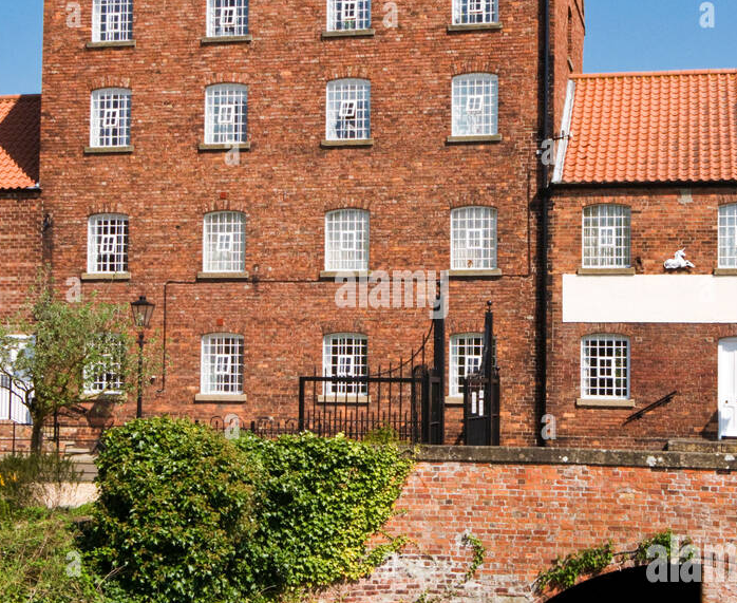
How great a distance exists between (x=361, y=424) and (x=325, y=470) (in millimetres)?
5540

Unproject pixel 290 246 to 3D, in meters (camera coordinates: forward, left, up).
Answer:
(23.93, 1.67, 1.18)

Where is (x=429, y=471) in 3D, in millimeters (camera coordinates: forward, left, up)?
(17679, -980, -2741)

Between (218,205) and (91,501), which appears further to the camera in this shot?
(218,205)

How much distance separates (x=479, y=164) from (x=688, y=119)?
4.69m

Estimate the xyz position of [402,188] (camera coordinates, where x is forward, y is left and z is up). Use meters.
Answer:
(23.60, -0.74, 2.40)

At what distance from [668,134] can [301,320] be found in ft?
28.8

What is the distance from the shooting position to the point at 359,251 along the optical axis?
78.0 feet

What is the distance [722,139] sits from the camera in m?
23.0

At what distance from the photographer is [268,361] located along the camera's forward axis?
2375cm

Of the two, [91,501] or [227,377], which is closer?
[91,501]

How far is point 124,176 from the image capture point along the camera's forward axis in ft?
81.4

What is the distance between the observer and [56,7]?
25515 mm

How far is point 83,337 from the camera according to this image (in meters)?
20.4

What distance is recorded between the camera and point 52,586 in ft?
46.5

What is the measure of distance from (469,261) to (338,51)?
5445 millimetres

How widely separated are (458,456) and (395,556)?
1884 mm

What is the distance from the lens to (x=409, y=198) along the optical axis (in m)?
23.5

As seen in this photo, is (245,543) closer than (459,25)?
Yes

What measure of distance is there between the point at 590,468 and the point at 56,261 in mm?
13419

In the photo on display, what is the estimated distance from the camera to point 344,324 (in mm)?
23513
